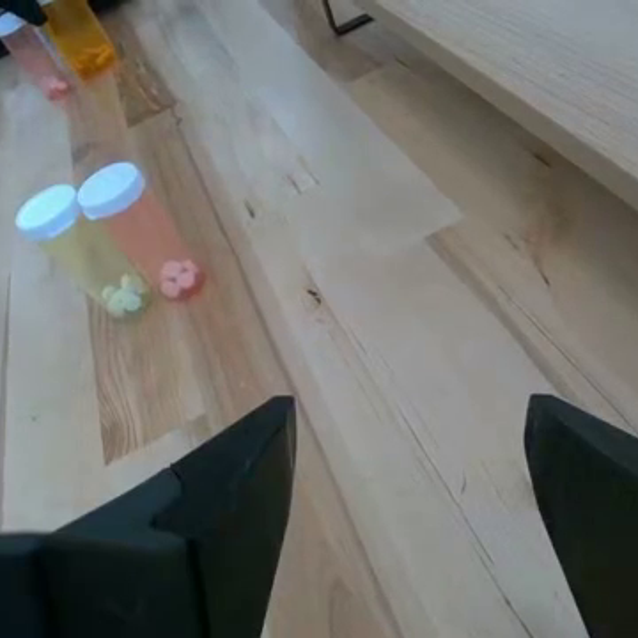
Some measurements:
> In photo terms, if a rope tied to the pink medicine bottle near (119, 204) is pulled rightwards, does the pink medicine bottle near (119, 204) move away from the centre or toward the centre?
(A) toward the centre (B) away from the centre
(A)
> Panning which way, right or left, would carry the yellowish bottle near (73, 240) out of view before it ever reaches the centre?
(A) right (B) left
(A)
